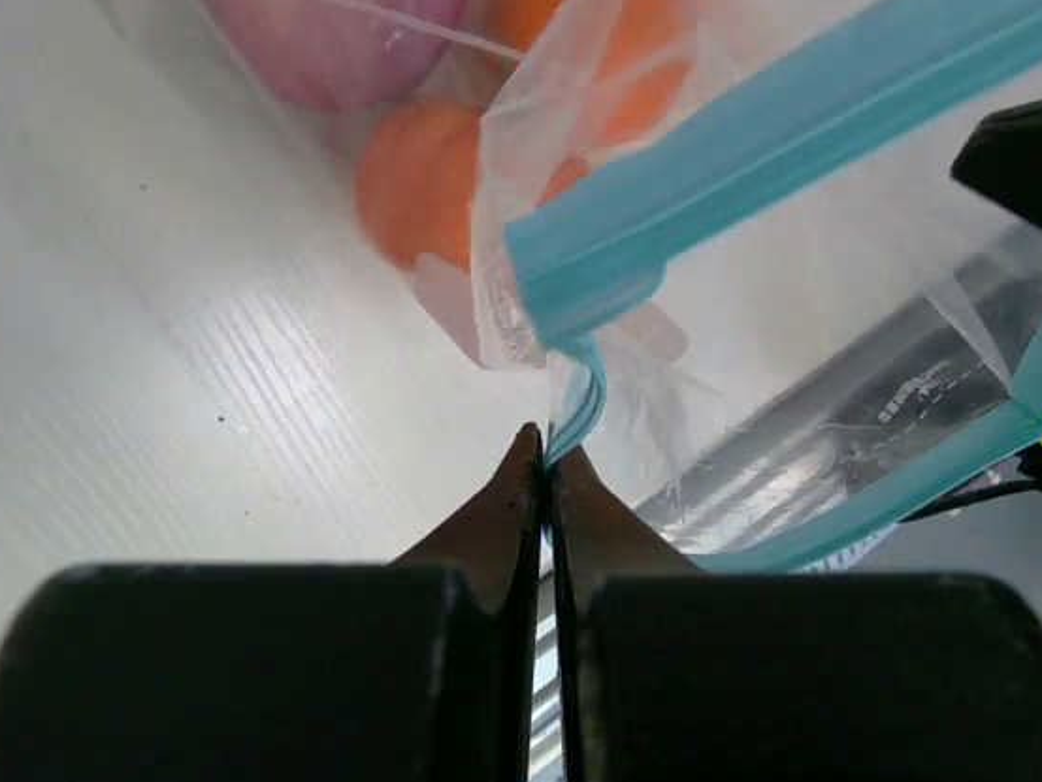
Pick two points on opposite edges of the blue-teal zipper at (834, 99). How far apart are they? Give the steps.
Physical size ≈ 1.8 cm
Edge pixels: (803, 45), (866, 152)
Apparent size = √((866 - 803)² + (152 - 45)²) = 124 px
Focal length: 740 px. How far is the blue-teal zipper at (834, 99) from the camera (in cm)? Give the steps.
Depth = focal length · physical size / apparent size = 740 · 1.8 / 124 = 10.7 cm
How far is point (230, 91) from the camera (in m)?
0.25
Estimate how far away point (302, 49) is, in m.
0.26
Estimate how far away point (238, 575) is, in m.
0.04
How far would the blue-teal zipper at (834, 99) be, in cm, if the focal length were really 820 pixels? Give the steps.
Depth = focal length · physical size / apparent size = 820 · 1.8 / 124 = 11.9 cm
